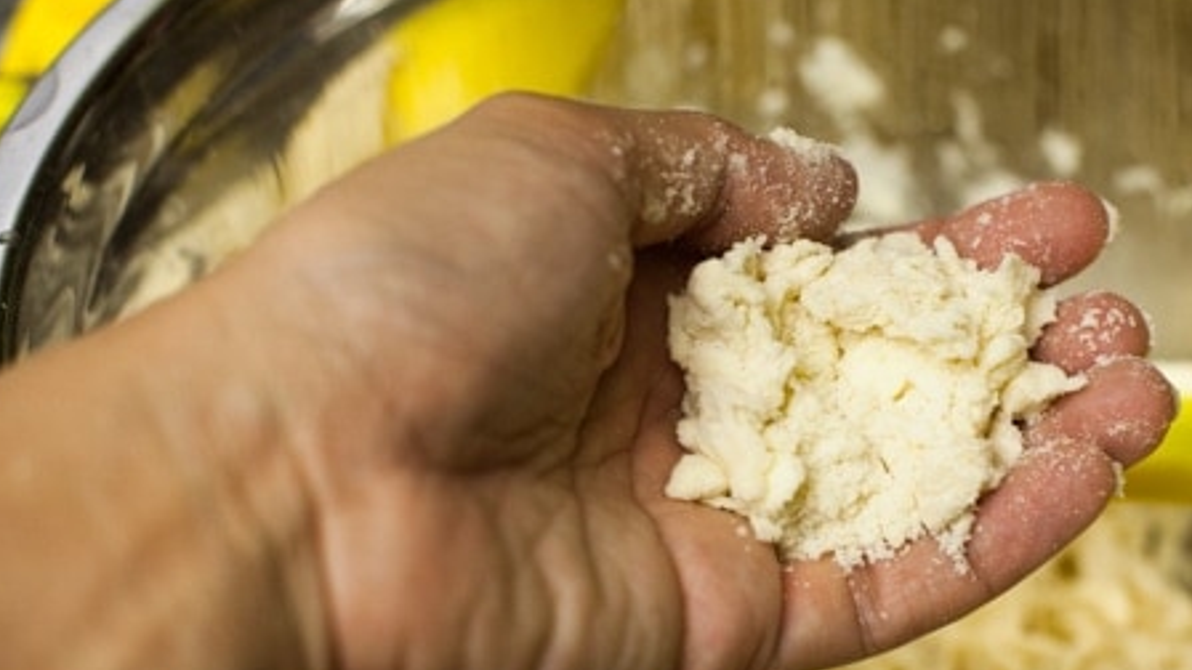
Where along the depth axis is the dough crumb at (855, 392), counting from the camera?
a: 14 cm
b: 76 cm
c: 24 cm
d: 43 cm
d
Tell me how far it is between the dough crumb at (855, 392) and the spot at pixel (935, 493).
2 cm.
At what distance from the camera does the spot at pixel (698, 57) appear?
a: 53 cm
b: 13 cm
c: 26 cm
d: 108 cm
a
Which lies at a shorter distance from the camera: the spot at pixel (6, 485) or the spot at pixel (187, 102)?
a: the spot at pixel (6, 485)
b: the spot at pixel (187, 102)
a
Check: the spot at pixel (935, 493) nearer than 90 cm to camera?
a: No
b: Yes
b
Measure the spot at pixel (6, 485) to the spot at pixel (698, 57), straight line.
a: 14 cm
b: 10 cm
c: 22 cm
d: 6 cm
c
